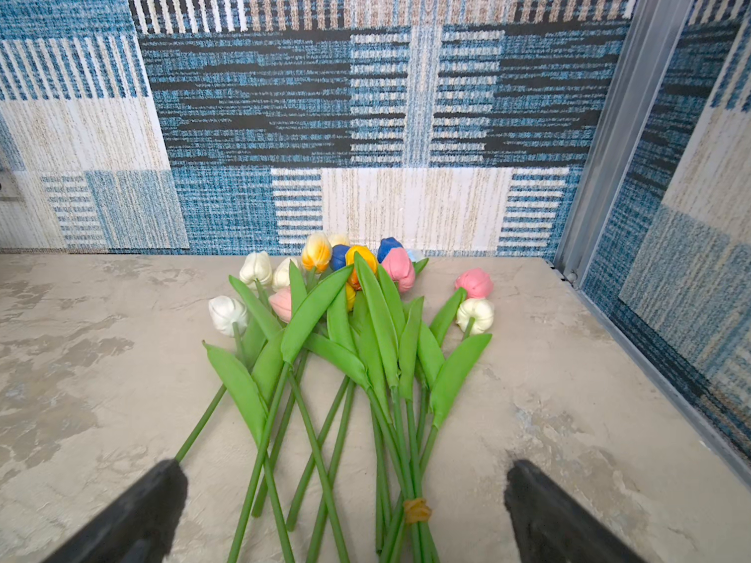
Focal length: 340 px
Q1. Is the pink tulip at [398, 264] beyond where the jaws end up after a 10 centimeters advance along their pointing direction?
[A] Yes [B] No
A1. [A]

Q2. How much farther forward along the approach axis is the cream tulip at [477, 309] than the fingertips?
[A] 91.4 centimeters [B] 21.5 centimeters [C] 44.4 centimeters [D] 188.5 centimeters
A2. [B]

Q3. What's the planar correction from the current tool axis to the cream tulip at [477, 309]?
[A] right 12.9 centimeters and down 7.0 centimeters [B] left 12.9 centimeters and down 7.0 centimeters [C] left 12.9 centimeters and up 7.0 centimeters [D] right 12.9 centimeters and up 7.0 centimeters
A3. [A]

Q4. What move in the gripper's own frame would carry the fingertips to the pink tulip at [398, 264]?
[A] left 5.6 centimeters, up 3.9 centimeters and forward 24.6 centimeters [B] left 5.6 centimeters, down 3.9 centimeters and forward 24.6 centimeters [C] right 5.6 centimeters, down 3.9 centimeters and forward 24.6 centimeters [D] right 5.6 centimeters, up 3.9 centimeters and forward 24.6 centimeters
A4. [C]

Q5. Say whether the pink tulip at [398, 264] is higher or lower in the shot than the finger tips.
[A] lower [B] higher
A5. [B]

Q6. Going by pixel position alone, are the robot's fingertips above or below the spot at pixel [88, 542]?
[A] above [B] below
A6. [A]

